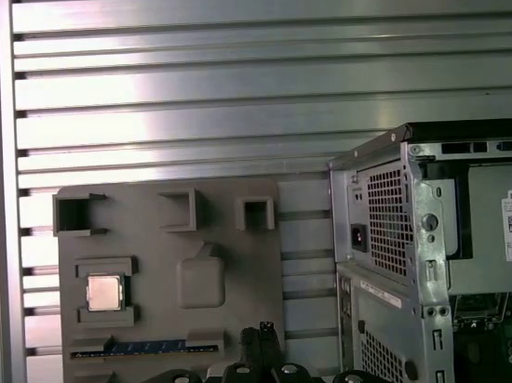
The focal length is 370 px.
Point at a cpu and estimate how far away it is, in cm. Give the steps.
Pixel: (105, 292)
Edges: (87, 293), (122, 293)
Size in the image = 122 − 87 = 35 px
True size ≈ 3.3 cm
Depth = focal length × true size / size in the image = 370 × 3.3 / 35 = 34.9 cm
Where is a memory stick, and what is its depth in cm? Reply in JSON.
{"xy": [144, 347], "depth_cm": 34.8}
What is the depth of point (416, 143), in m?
0.209
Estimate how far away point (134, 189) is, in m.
0.367
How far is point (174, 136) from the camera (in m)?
0.375
